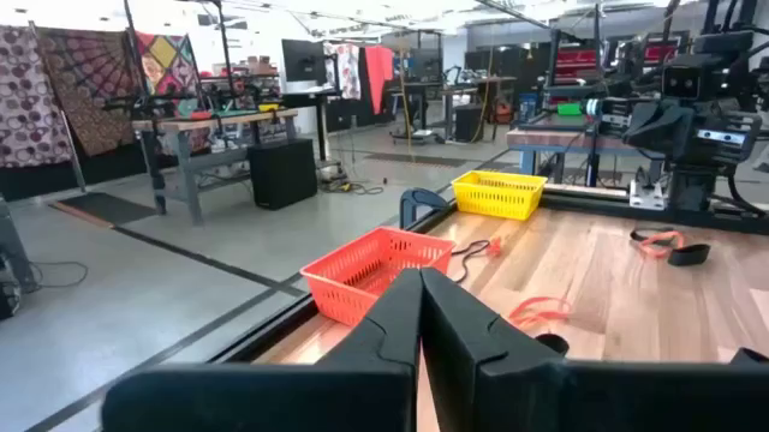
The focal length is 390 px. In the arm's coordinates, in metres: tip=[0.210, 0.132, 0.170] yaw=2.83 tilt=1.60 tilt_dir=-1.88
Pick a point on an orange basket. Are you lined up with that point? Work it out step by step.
Orange basket: at (353, 274)
Going straight down, the gripper lands: below the picture
Error right in the picture ≈ -0.062 m
Error up in the picture ≈ 0.331 m
Picture right, in the arm's axes = (cos(yaw), sin(yaw)) = (cos(2.83), sin(2.83)) = (-0.952, 0.307)
Picture up, in the arm's axes = (-sin(yaw), cos(yaw)) = (-0.307, -0.952)
Move = error right × picture right + error up × picture up = -0.062 × (-0.952, 0.307) + 0.331 × (-0.307, -0.952) = (-0.043, -0.334) m
New position = tip + move = (0.210, 0.132) + (-0.043, -0.334) = (0.167, -0.202) m
Distance to move = √((-0.043)² + (-0.334)²) = 0.337 m
Lined up (within 0.02 m)? 0.337 ≥ 0.02, so no
